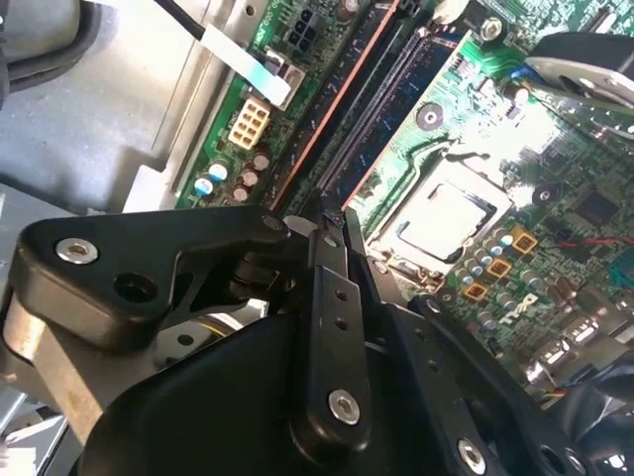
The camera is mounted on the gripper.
Which would the camera see as farther away: the surface at (368,324) or the surface at (552,218)? Reply in plain English.
Answer: The surface at (552,218), by depth.
Determine the distance from the surface at (566,315) to the surface at (591,296). Reply in plain English.
Answer: Close to 0.8 inches.
Please tell me the depth of the surface at (82,137) as seen from the camera. Reply in plain English.
Answer: 7.3 inches from the camera.
Estimate the distance that separates the surface at (552,218) and the surface at (603,284). Reply in plain English.
Answer: About 2.4 inches.
Checking: how far is the surface at (591,296) from my camera right now? Reply in plain English.
Answer: Approximately 8.9 inches.
hey which is further back, the surface at (566,315) or the surface at (533,200)
Reply in plain English.
Answer: The surface at (566,315) is further away.
Based on this photo, what's the distance between the surface at (533,200) and the surface at (368,324)? Reply in plain English.
Answer: Just about 5.5 inches.
Camera distance of the surface at (603,284)? Reply in plain English.
Answer: The depth is 8.8 inches.
